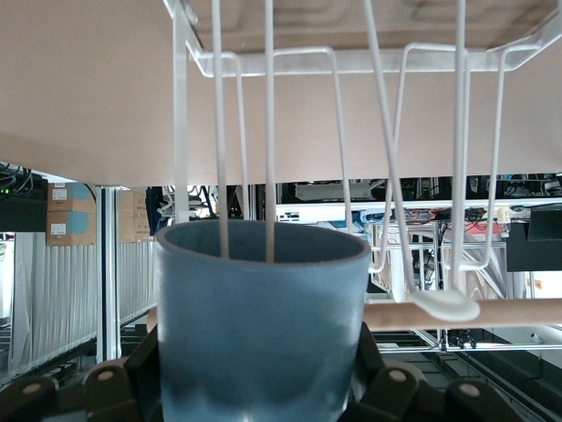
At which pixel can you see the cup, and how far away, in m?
(263, 329), 0.096 m

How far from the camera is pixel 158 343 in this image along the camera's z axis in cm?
13.0

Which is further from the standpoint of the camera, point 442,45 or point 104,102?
point 104,102

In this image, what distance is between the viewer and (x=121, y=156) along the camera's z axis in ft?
1.82

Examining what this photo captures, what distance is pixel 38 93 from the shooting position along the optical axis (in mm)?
309

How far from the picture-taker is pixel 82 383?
108 mm

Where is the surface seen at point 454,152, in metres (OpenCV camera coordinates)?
(0.082, -0.028, 0.166)

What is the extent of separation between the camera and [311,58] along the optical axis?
0.25 metres

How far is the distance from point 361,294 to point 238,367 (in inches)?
1.74

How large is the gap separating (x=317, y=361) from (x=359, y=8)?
0.19 metres

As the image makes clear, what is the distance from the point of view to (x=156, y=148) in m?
0.51

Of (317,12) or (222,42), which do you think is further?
(222,42)

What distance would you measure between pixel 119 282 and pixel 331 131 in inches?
27.42

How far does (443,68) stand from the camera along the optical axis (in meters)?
0.25

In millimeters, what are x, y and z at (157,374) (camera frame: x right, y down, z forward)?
(-46, 60, 130)

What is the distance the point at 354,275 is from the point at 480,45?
0.23 m

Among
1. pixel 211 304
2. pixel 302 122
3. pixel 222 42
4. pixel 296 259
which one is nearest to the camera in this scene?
pixel 211 304

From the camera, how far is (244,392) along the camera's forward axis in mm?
100
